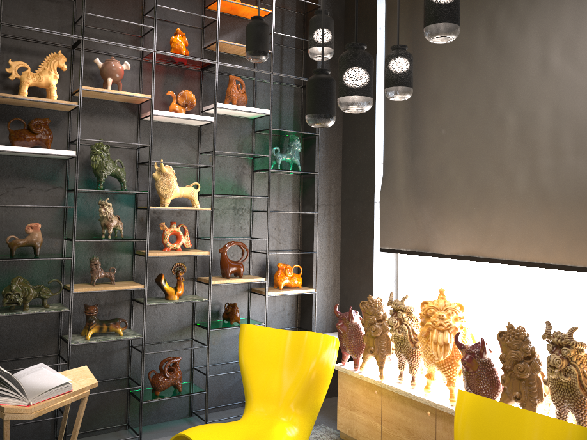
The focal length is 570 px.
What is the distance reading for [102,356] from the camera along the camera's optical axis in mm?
4112

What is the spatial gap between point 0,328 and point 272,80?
2661 mm

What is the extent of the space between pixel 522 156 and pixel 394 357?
5.65 ft

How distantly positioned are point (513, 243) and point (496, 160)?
557 millimetres

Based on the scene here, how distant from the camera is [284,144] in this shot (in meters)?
4.94

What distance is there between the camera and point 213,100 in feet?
14.9

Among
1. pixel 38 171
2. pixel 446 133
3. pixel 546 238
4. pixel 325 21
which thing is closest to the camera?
pixel 325 21

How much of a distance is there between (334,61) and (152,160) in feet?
6.17

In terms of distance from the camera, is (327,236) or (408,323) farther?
(327,236)

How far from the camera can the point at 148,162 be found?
13.1 feet

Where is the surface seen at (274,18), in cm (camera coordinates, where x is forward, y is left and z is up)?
(454, 15, 165)

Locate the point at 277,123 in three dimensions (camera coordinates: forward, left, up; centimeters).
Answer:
(490, 14, 84)

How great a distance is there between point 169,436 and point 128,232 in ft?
4.86

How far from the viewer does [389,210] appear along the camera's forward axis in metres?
4.57

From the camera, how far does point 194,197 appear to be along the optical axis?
4233 millimetres

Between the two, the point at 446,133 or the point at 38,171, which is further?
the point at 446,133

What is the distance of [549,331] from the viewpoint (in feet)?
9.08

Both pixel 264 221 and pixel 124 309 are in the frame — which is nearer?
pixel 124 309

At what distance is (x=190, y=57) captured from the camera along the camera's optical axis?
4125 mm

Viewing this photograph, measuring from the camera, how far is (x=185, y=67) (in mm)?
4387

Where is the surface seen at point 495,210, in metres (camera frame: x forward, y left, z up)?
(3.75, -1.33, 0.07)

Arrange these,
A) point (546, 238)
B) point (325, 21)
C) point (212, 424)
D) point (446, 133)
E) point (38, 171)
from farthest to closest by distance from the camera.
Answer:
point (446, 133) > point (38, 171) > point (546, 238) > point (212, 424) > point (325, 21)

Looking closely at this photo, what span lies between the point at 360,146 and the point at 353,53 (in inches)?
119
